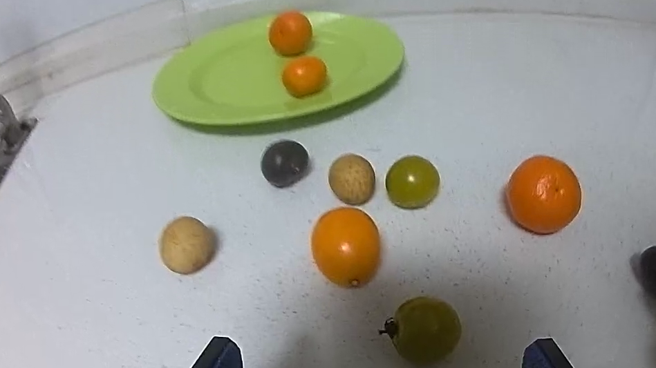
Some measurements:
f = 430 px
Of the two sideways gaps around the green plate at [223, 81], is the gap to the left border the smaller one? Yes.
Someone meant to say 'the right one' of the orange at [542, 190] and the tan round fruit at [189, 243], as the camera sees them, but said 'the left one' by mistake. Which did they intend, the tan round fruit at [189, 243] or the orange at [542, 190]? The orange.
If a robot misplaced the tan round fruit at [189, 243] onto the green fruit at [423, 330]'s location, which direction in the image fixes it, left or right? Left.
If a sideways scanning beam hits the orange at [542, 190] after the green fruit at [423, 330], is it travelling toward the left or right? Right.
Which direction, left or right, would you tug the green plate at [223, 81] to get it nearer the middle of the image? Right.
